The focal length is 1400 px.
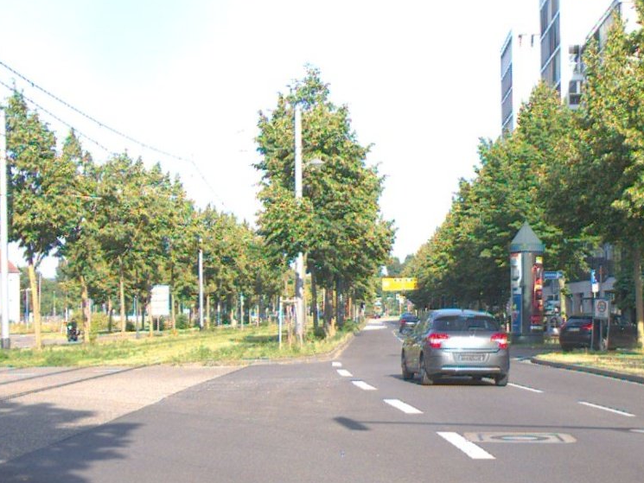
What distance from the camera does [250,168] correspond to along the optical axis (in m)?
59.6

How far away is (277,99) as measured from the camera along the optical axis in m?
58.3

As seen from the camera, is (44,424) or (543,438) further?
(44,424)

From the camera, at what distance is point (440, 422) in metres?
18.9

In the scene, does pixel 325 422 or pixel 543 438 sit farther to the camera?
pixel 325 422

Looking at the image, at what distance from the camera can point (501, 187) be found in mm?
66472

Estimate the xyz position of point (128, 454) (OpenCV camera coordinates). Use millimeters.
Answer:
(-2023, 2121, 14608)

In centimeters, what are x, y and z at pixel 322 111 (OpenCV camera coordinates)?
(3, -500, 5706)

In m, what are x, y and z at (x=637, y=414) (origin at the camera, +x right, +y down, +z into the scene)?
(4.66, 2.43, 20.37)

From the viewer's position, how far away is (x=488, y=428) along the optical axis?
58.0ft

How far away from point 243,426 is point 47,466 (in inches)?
200

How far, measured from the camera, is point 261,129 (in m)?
58.2

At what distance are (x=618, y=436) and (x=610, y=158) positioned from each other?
2072cm

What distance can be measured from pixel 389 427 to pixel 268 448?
3.03 meters

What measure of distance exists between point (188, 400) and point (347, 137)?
36.0m

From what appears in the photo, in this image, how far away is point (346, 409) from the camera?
2100 cm

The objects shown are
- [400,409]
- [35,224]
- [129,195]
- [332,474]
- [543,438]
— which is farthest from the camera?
[129,195]

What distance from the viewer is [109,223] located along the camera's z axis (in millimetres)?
78127

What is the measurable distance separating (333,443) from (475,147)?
5287 cm

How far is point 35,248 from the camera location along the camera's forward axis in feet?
191

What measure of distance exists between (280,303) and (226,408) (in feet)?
87.6

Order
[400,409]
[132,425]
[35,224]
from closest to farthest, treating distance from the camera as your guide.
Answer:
[132,425] < [400,409] < [35,224]

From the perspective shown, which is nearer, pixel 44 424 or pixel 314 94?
pixel 44 424
